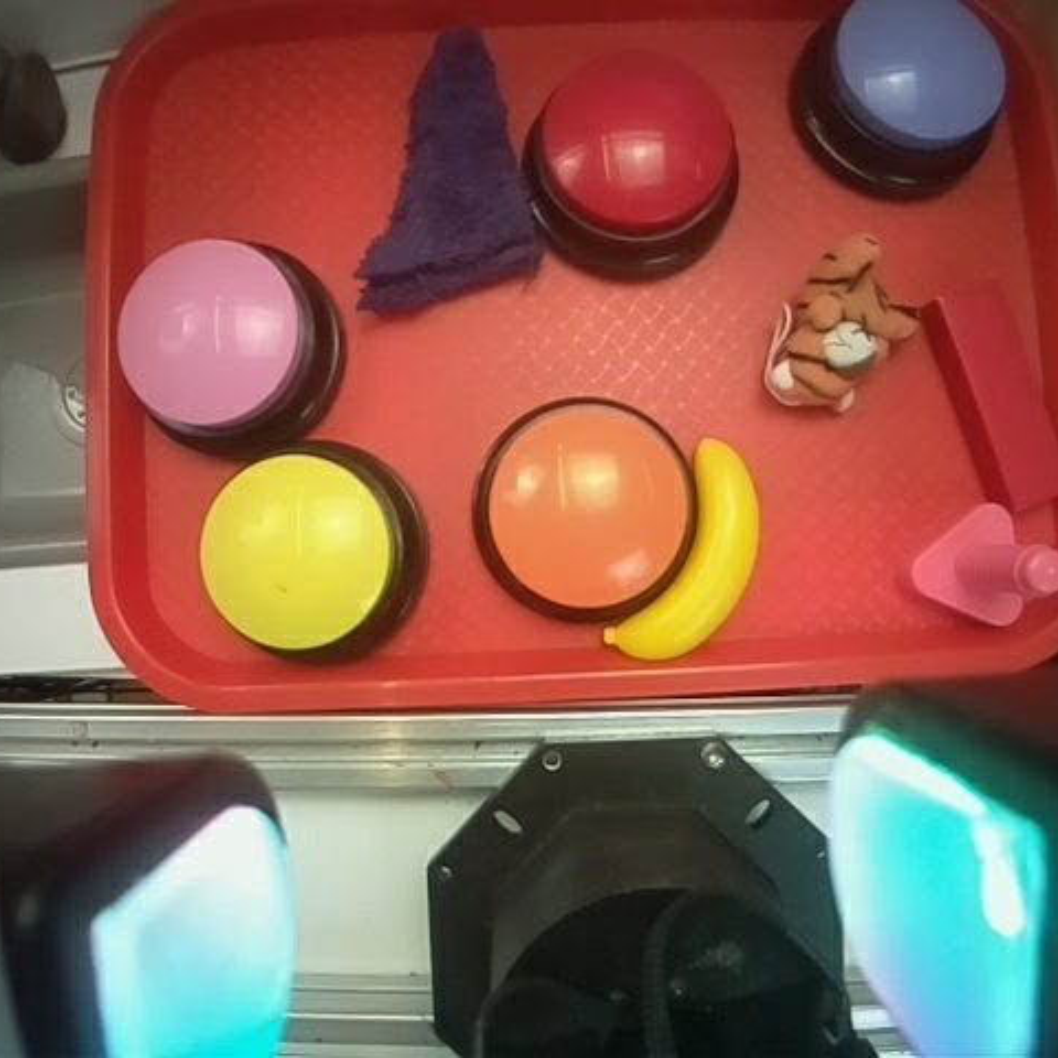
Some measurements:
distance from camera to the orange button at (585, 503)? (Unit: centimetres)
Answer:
I'd say 26.3 centimetres.
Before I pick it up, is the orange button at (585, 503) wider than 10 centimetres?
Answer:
No.
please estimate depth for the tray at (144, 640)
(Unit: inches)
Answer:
It's about 11.3 inches away.
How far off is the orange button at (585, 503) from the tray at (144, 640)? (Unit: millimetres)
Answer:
Around 186 millimetres, point to point.
